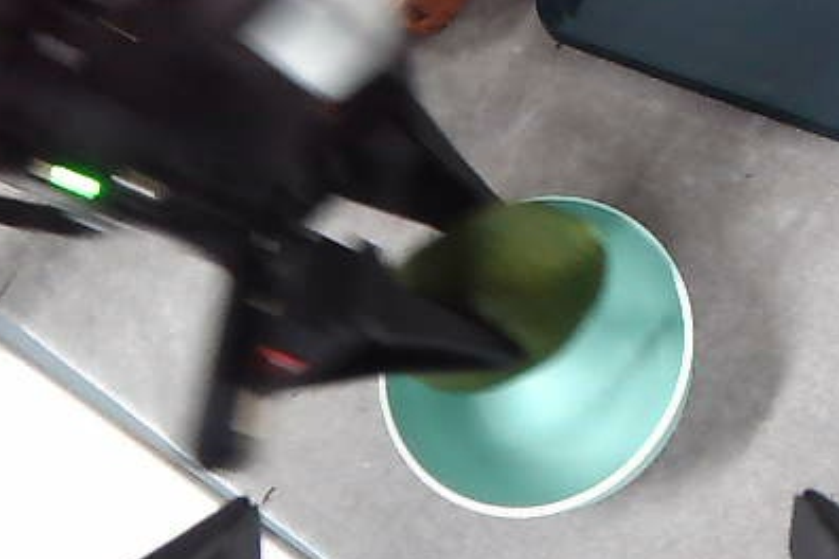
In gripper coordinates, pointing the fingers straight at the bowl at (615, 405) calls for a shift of 1.4 in right and 4.2 in down.
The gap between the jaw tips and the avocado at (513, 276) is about 6.5 in.
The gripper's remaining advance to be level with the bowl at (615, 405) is 9.2 in.
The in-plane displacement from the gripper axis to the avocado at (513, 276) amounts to 0.2 in left and 1.0 in down.
